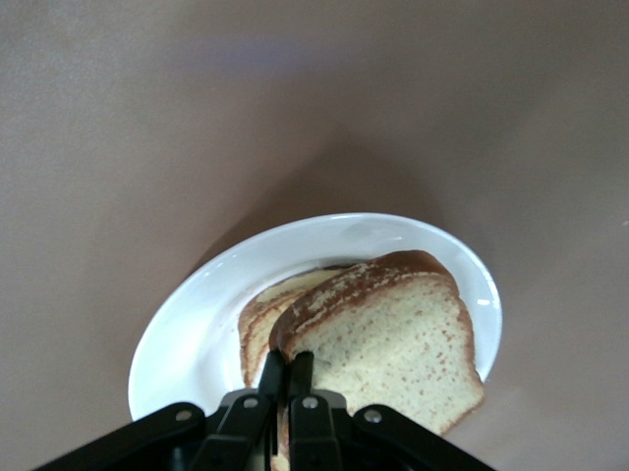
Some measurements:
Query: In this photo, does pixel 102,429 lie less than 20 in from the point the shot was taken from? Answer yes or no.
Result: Yes.
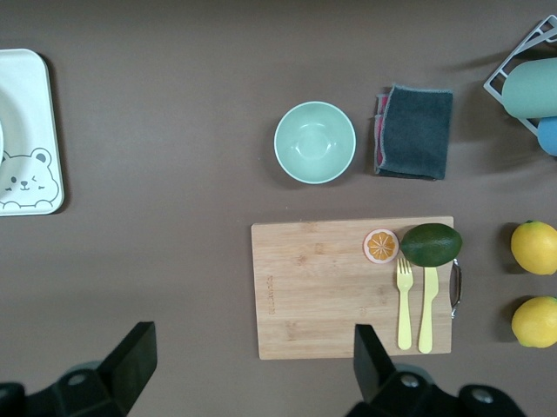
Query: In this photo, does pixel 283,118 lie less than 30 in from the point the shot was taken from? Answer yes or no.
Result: Yes.
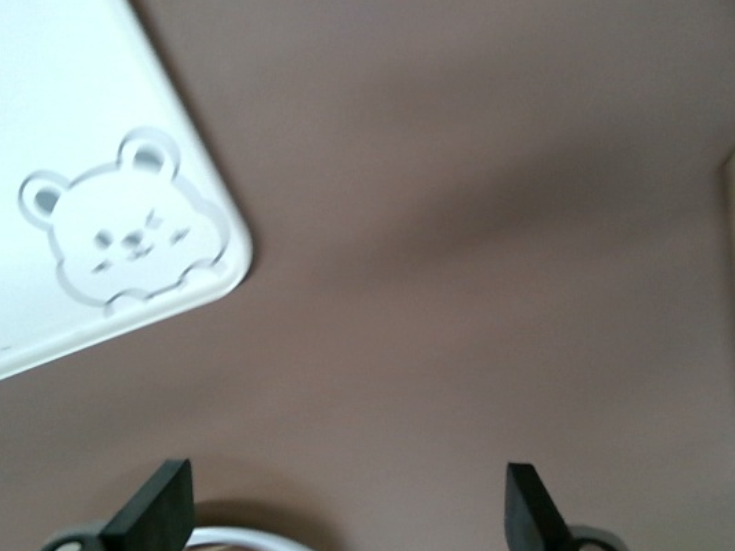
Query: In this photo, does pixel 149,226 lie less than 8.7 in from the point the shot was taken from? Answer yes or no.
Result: No.
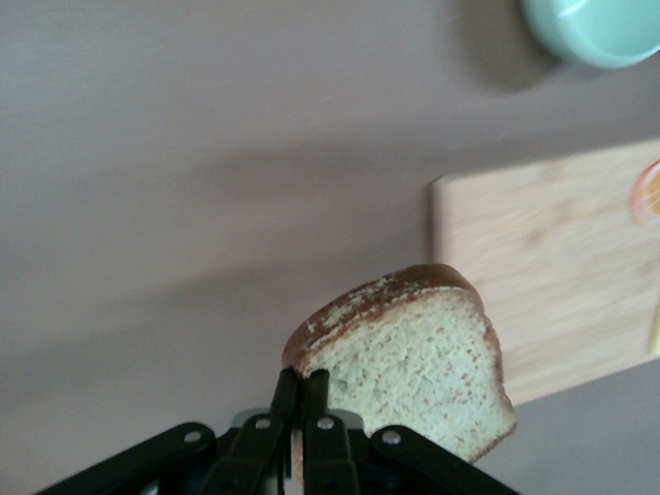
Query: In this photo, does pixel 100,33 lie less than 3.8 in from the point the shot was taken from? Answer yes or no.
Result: No.
